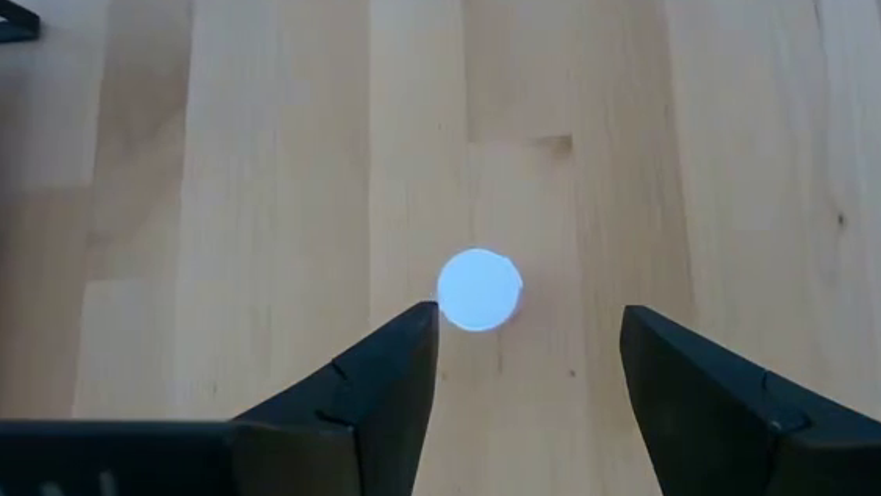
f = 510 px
[request] How wide do my fingers need to spread to hold the single medicine bottle (millimeters)? Roughly is fine. Spell it out.
[reply] Twenty-seven millimetres
